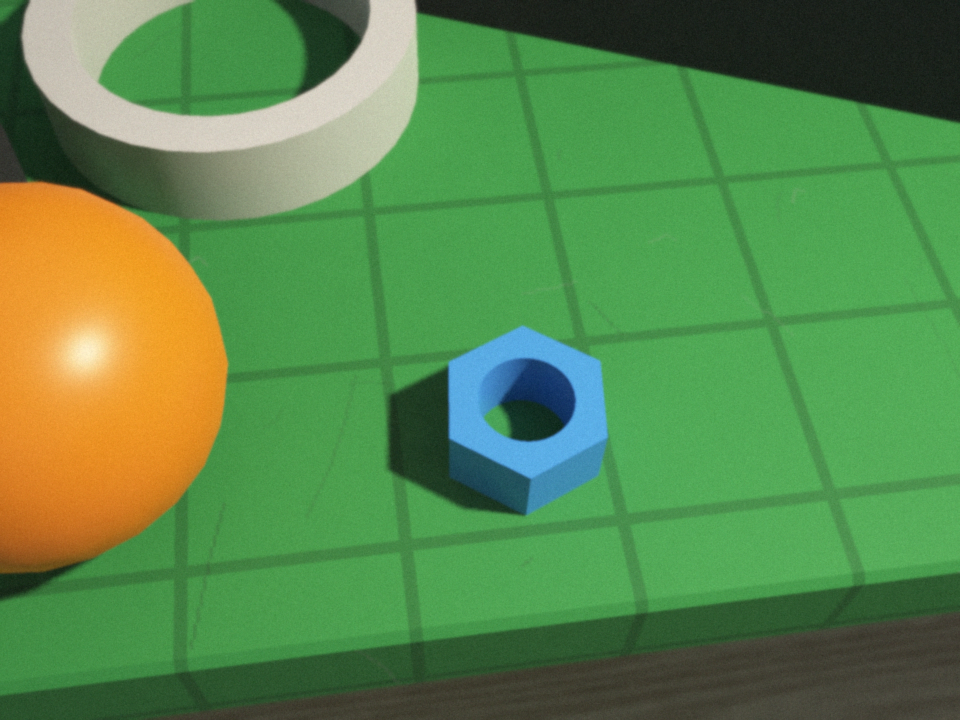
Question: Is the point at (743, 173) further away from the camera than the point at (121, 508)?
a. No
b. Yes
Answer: b

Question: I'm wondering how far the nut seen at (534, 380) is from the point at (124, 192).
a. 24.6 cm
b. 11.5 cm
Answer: b

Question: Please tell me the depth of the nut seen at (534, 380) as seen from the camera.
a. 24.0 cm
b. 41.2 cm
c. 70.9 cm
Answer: a

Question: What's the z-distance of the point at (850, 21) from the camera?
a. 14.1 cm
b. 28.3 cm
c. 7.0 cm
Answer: b

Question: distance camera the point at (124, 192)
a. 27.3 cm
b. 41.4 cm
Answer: a

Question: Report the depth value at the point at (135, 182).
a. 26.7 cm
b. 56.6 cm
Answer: a

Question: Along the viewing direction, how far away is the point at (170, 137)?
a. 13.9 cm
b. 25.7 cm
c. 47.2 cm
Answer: b

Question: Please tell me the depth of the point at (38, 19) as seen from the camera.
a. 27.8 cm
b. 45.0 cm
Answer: a

